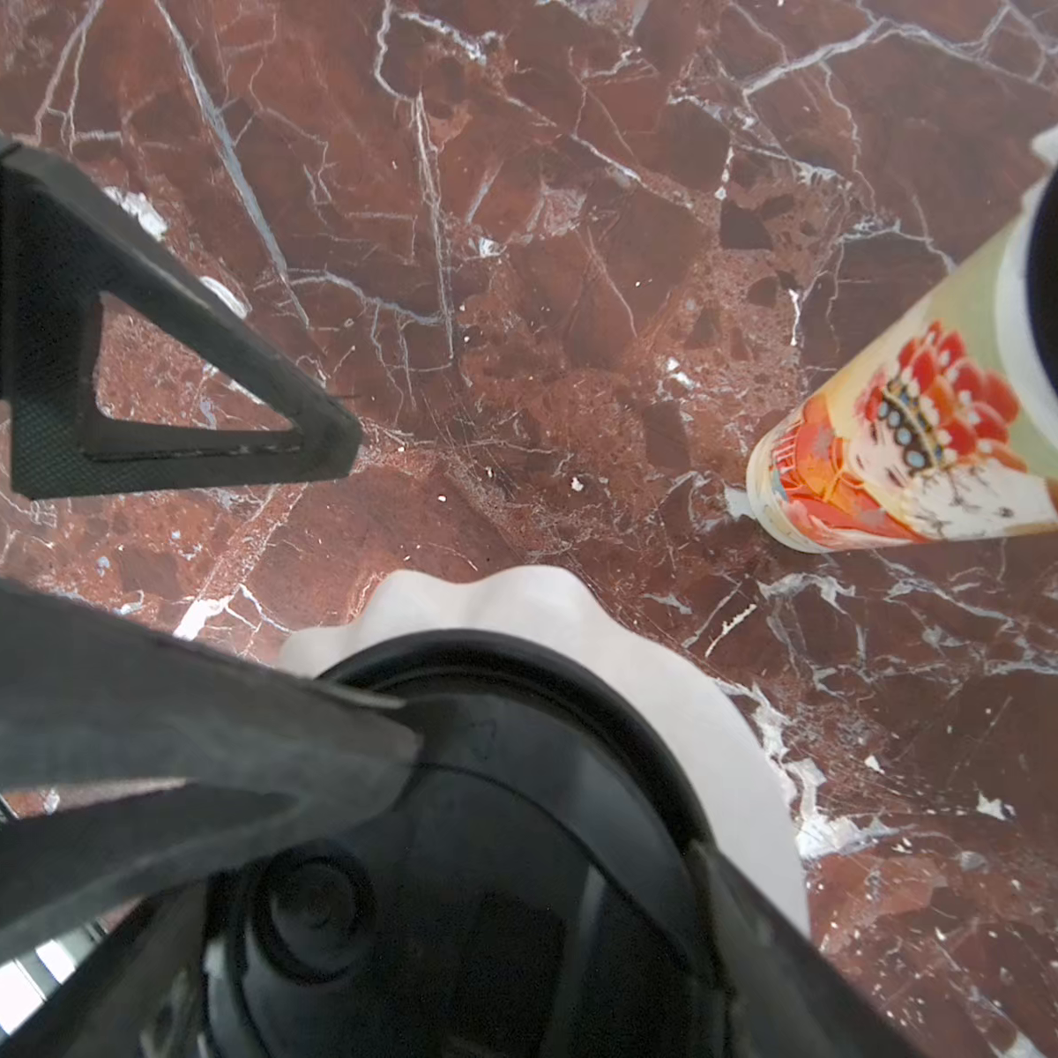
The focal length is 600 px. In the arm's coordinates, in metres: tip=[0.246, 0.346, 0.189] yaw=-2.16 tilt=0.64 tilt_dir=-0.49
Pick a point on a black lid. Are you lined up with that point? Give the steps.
Black lid: at (493, 871)
Where the gripper would land if it went straight down: (452, 872)
Gap right in the image ≈ 0.007 m
Gap up in the image ≈ 0.004 m
Image right, in the arm's axes = (cos(yaw), sin(yaw)) = (cos(-2.16), sin(-2.16)) = (-0.556, -0.831)
Image up, in the arm's axes = (-sin(yaw), cos(yaw)) = (0.831, -0.556)
Move = gap right × image right + gap up × image up = 0.007 × (-0.556, -0.831) + 0.004 × (0.831, -0.556) = (-0.001, -0.008) m
New position = tip + move = (0.246, 0.346) + (-0.001, -0.008) = (0.245, 0.338) m
Length of the move = √((-0.001)² + (-0.008)²) = 0.008 m
Lined up (within 0.02 m)? 0.008 < 0.02, so yes
